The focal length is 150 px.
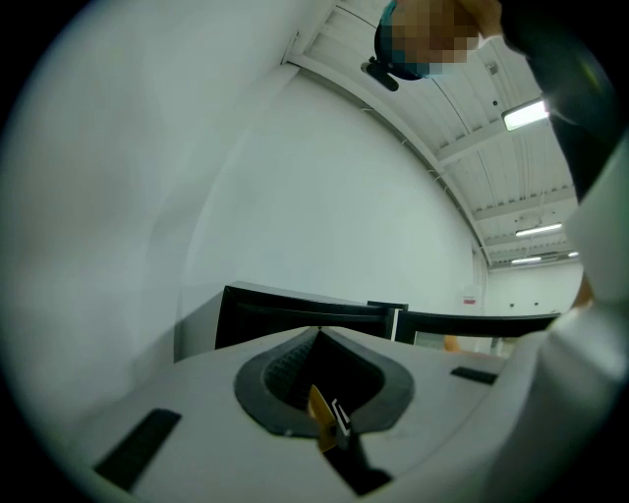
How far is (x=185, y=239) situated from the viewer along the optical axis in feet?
1.378

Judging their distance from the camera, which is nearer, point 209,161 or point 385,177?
point 209,161

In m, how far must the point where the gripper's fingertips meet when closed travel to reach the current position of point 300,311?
0.162

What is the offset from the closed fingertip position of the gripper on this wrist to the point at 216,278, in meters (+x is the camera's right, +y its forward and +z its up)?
(-0.364, 0.364, -0.046)

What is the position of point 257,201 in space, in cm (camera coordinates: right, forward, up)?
(-24.2, 58.3, 20.7)

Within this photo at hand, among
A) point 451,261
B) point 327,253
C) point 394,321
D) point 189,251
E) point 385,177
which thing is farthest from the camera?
point 451,261

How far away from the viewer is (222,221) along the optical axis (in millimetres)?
505

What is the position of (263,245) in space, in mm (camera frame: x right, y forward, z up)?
(-207, 575, 23)

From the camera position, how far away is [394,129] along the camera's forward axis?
1.340 meters

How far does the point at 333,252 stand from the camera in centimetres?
72.9

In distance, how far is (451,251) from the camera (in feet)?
5.192

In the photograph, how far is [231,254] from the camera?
0.510 metres

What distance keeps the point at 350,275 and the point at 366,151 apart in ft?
3.173

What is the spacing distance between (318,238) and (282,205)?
0.738 ft

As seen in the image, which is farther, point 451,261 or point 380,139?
point 451,261

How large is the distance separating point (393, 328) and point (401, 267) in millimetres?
813

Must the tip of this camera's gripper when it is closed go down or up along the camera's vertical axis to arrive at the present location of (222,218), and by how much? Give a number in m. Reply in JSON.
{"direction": "up", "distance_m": 0.177}

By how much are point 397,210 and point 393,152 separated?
0.711 m

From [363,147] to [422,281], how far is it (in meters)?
1.205

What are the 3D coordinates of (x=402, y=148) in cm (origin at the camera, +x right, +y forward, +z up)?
(100.8, 137.5, 118.8)

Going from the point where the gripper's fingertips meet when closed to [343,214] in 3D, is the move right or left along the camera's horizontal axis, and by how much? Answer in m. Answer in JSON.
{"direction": "right", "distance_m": 0.146}

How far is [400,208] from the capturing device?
1.091 metres

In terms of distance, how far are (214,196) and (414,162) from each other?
2.048 m

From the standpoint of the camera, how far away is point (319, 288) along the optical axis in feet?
2.200

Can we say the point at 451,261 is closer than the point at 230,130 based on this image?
No

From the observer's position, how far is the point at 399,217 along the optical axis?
1060mm

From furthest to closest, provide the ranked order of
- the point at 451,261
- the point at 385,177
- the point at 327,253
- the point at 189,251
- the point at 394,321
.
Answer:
the point at 451,261
the point at 385,177
the point at 327,253
the point at 189,251
the point at 394,321
